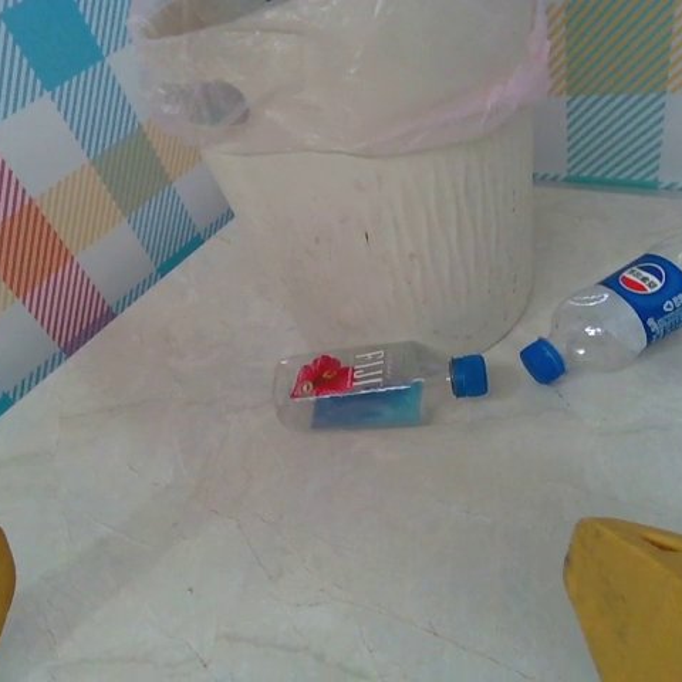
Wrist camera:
- Between the red flower label at (364,387) and the blue round logo at (627,309), which would max() with key set to pixel x return, the blue round logo at (627,309) or the red flower label at (364,387)?
- the blue round logo
- If the blue round logo at (627,309) and the red flower label at (364,387) were both pushed leftward across the camera's view, which of the blue round logo at (627,309) or the red flower label at (364,387) would be in the lead?
- the red flower label
